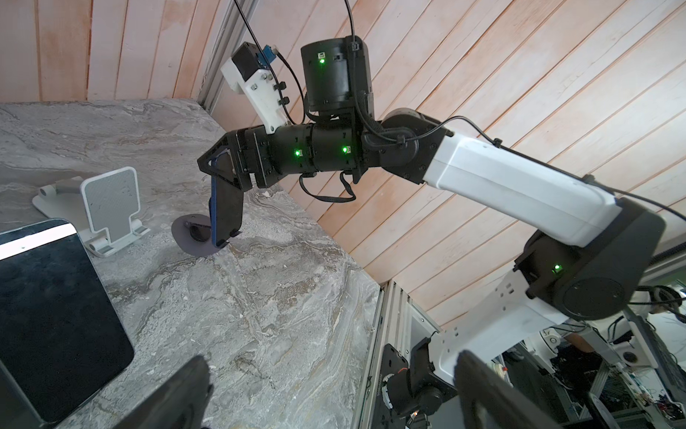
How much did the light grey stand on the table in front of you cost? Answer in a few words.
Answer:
Can't tell from the photo.
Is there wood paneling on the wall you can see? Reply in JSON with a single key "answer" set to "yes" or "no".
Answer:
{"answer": "yes"}
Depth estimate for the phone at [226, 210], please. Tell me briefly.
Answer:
It's 36.0 cm away.
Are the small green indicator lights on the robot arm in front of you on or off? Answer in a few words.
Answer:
They are on.
